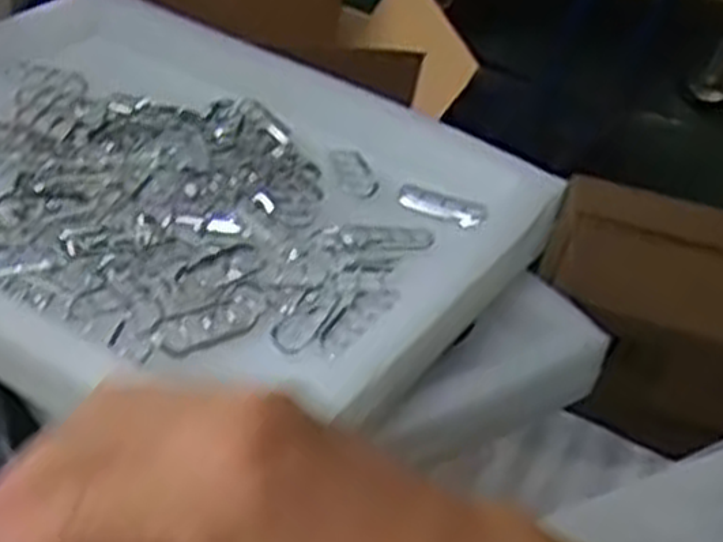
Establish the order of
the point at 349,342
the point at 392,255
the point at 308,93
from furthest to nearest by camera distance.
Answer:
1. the point at 308,93
2. the point at 392,255
3. the point at 349,342

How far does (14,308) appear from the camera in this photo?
0.47 m

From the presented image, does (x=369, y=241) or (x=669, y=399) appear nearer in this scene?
(x=369, y=241)

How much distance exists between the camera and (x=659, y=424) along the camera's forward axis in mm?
1548

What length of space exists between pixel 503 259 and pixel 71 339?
0.786 ft

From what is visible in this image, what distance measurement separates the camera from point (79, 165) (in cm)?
56.6

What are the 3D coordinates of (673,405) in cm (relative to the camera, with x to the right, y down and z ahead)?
(44.4, 19.2, 155.6)

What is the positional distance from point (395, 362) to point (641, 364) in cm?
111.0

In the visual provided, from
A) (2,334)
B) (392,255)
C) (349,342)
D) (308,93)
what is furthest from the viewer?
(308,93)

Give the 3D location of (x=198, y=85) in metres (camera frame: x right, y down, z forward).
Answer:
(-0.103, -0.117, 0.678)

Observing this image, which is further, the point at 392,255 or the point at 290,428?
the point at 392,255

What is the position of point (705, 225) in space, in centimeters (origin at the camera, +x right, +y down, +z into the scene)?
(53.3, -6.9, 172.0)

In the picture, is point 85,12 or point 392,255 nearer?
point 392,255

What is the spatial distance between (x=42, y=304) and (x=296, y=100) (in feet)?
0.78

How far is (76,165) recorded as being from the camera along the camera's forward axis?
1.860 feet

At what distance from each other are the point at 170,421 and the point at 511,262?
1.067 ft

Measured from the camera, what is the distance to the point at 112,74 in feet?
2.24

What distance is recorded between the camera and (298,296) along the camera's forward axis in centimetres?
52.0

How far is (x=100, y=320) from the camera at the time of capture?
1.597 ft

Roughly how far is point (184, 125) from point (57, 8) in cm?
16.3

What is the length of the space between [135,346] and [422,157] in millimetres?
221

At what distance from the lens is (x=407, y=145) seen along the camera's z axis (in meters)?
0.63

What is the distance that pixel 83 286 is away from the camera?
1.621 ft
